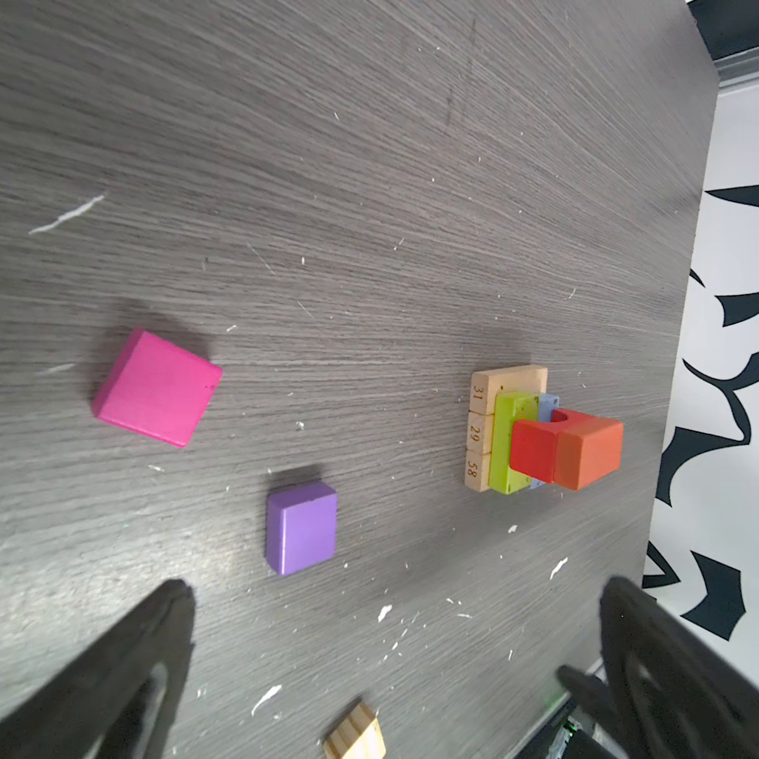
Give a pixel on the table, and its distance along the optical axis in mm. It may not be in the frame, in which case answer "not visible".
(360,164), 203 mm

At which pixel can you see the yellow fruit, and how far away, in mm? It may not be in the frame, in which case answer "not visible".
not visible

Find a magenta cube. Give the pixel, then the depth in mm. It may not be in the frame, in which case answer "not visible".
(157,388), 142 mm

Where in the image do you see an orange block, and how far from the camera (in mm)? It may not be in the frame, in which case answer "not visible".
(590,453), 241 mm

